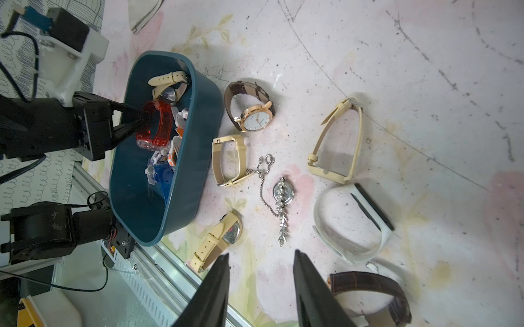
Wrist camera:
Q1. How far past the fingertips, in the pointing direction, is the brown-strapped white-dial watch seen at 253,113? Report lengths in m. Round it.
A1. 0.14 m from the fingertips.

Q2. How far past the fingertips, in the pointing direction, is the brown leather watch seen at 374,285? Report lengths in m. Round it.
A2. 0.03 m from the fingertips.

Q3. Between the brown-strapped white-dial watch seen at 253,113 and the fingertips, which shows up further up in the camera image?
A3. The brown-strapped white-dial watch seen at 253,113 is further up in the camera image.

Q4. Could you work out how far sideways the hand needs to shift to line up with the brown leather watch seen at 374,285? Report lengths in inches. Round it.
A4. From here, 4 in right.

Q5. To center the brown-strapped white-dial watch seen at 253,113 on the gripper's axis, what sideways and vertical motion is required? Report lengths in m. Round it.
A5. The gripper should go 0.01 m left and 0.04 m up.

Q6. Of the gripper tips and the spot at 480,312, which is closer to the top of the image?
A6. The gripper tips are closer to the top edge than the spot at 480,312.

